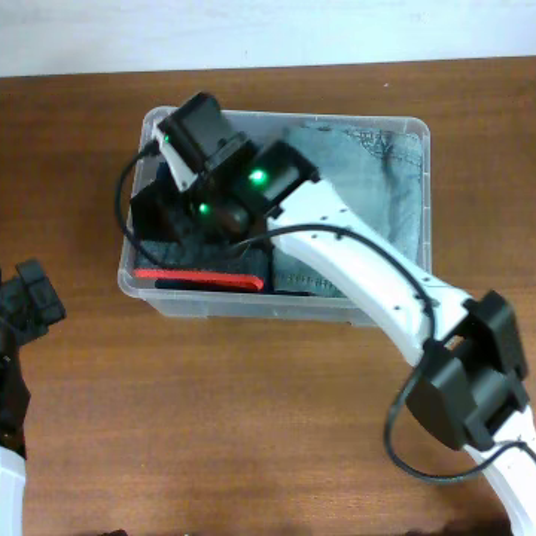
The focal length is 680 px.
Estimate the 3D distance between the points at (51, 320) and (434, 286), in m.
0.39
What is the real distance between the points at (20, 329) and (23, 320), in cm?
1.0
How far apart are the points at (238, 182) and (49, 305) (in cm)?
24.8
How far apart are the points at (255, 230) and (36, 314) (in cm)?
23.4
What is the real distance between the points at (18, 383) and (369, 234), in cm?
30.2
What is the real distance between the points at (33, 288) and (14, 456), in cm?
22.1
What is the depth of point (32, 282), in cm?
67.3
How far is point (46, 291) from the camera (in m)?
0.68
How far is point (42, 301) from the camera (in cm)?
67.7
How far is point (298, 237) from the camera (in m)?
0.57
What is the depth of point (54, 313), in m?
0.69
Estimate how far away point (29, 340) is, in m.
0.66
